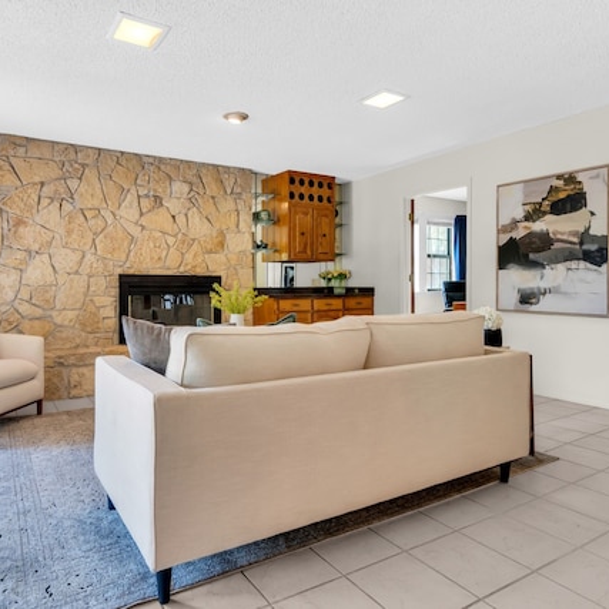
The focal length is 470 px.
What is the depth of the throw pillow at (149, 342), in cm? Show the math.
Edge pixels: (159, 323), (159, 373)
True size ≈ 20.0 cm
Size in the image = 373 − 323 = 50 px
Depth = focal length × true size ÷ size in the image = 470 × 20.0 ÷ 50 = 188.0 cm
